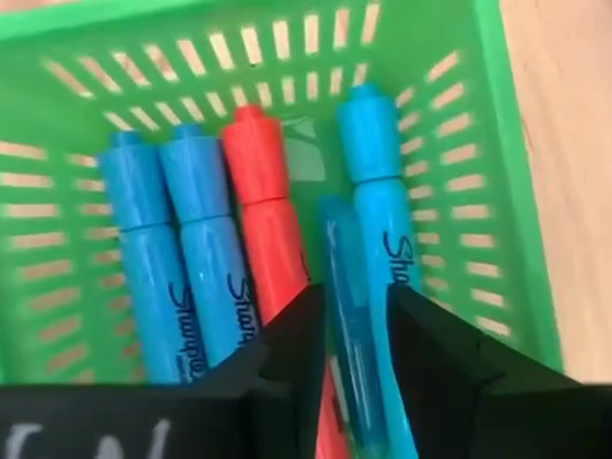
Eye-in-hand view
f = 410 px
**Which side edge of the image is the light blue marker @ (366, 114) not nearer to than the red marker @ (250, 135), right or left?**
Left.

**If this photo were printed on clear film and viewed from the front, would the red marker @ (250, 135) be on the right or left of the light blue marker @ (366, 114)?**
Left.

